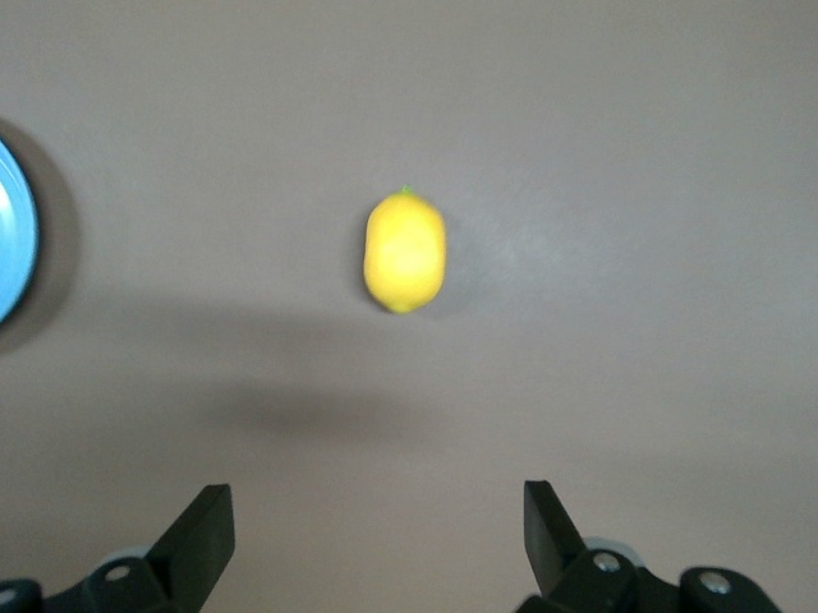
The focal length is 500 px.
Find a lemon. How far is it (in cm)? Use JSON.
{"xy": [404, 258], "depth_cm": 32.9}
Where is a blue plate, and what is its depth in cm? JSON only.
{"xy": [18, 216], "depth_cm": 36.8}
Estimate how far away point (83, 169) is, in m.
0.380
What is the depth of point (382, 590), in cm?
40.9
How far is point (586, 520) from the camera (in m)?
0.411
